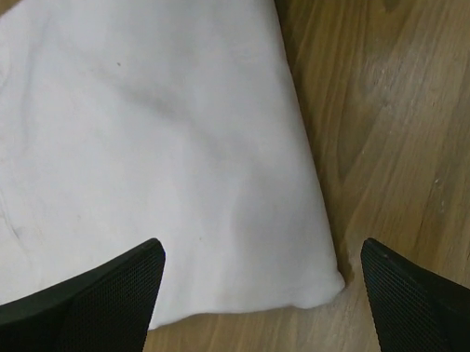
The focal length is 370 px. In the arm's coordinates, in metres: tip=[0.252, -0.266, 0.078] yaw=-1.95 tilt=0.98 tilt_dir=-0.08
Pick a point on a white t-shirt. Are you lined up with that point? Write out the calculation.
White t-shirt: at (162, 159)
Where the gripper would land if lowered vertically: (301, 239)
Gap right in the picture ≈ -0.083 m
Gap up in the picture ≈ 0.047 m
Picture right, in the arm's axes = (cos(yaw), sin(yaw)) = (cos(-1.95), sin(-1.95)) = (-0.370, -0.929)
Picture up, in the arm's axes = (-sin(yaw), cos(yaw)) = (0.929, -0.370)
Move = gap right × picture right + gap up × picture up = -0.083 × (-0.370, -0.929) + 0.047 × (0.929, -0.370) = (0.074, 0.060) m
Target = tip + move = (0.252, -0.266) + (0.074, 0.060) = (0.326, -0.206) m
Length of the move = √(0.074² + 0.060²) = 0.095 m
Lined up (within 0.02 m)? 0.095 ≥ 0.02, so no
